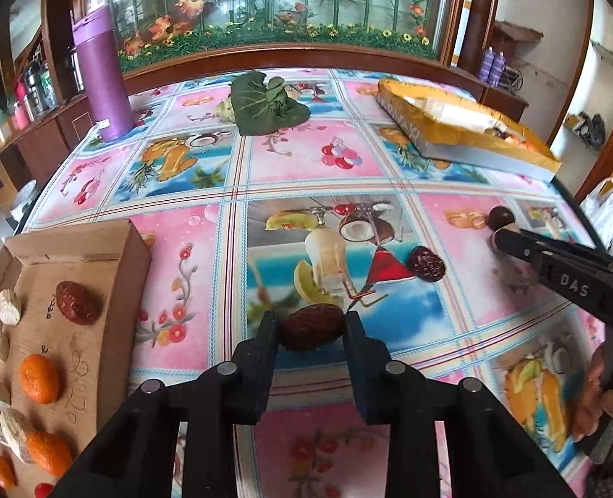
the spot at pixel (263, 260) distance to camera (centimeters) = 16.6
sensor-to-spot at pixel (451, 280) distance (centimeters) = 16.1
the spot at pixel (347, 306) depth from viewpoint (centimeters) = 14.8
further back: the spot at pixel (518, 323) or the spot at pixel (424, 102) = spot at pixel (424, 102)
